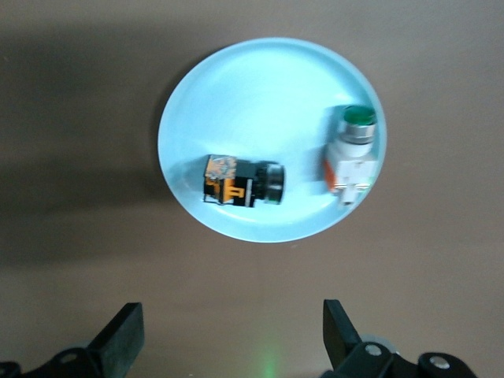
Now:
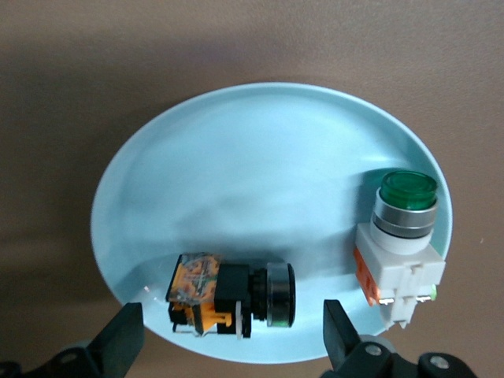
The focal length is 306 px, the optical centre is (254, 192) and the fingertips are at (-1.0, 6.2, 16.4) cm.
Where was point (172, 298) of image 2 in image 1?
[207, 174]
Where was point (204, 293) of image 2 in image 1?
[227, 174]
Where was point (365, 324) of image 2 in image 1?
[327, 217]
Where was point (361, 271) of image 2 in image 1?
[327, 173]
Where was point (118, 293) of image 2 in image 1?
[167, 176]
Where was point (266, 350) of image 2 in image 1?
[260, 232]
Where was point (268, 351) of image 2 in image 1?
[261, 233]
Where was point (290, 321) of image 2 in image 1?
[279, 200]
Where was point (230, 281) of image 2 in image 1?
[244, 170]
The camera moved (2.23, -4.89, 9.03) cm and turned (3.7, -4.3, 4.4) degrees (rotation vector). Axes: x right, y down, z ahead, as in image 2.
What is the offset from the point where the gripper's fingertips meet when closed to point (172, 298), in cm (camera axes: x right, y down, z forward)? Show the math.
In image 1: (207, 174)
Lens distortion: small
Without the rotation = (207, 174) rotated by (-3.7, 4.3, -4.4) degrees = (230, 197)
Disparity in y = 197 - 298 = -101 px
Pixels from centre = 197 - 192 = 5 px
Depth = (focal length * move down - pixels from centre * move ahead) / disparity = (306 * (-4.89) - 5 * 9.03) / (-101) = (-1496.34 - 45.15) / (-101) = -1541.49 / (-101) = 15.3 cm
Right of the camera = (x - centre x) * depth / focal length = (172 - 254) * 15.3 / 306 = -4.1 cm
Down from the camera = (y - centre y) * depth / focal length = (298 - 192) * 15.3 / 306 = 5.3 cm
From the fingertips = (right, down, depth) - fingertips = (-4.1, 5.3, 15.3) - (-1.0, 6.2, 16.4) = (-3.1, -0.9, -1.1) cm
Between the fingers? maybe
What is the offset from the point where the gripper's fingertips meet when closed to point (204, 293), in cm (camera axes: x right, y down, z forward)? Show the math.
In image 1: (227, 174)
Lens distortion: small
Without the rotation = (227, 174) rotated by (-3.7, 4.3, -4.4) degrees = (250, 195)
Disparity in y = 195 - 293 = -98 px
Pixels from centre = 195 - 192 = 3 px
Depth = (focal length * move down - pixels from centre * move ahead) / disparity = (306 * (-4.89) - 3 * 9.03) / (-98) = (-1496.34 - 27.09) / (-98) = -1523.43 / (-98) = 15.5 cm
Right of the camera = (x - centre x) * depth / focal length = (204 - 254) * 15.5 / 306 = -2.5 cm
Down from the camera = (y - centre y) * depth / focal length = (293 - 192) * 15.5 / 306 = 5.1 cm
From the fingertips = (right, down, depth) - fingertips = (-2.5, 5.1, 15.5) - (-1.0, 6.2, 16.4) = (-1.5, -1.1, -0.9) cm
Between the fingers? maybe
